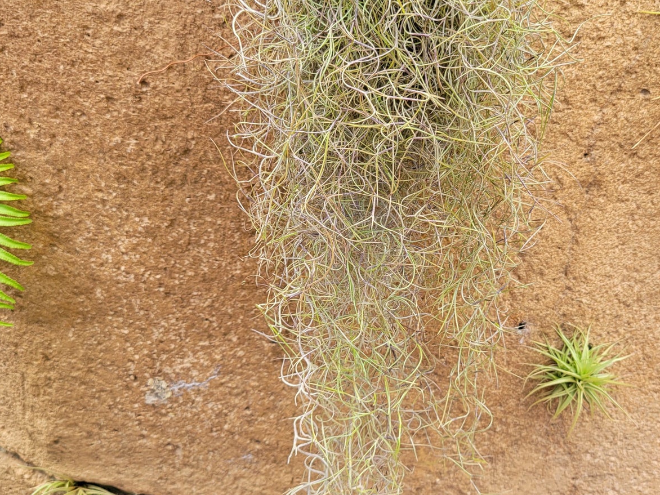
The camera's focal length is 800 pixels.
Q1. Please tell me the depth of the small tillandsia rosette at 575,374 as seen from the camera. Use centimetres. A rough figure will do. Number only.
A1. 68

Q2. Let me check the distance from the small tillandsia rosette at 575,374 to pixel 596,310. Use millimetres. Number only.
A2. 58

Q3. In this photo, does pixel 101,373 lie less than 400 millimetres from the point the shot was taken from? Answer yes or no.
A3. No

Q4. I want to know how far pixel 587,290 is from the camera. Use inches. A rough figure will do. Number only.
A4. 27

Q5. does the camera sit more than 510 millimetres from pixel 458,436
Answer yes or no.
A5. Yes

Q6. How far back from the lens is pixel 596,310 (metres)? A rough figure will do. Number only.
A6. 0.69

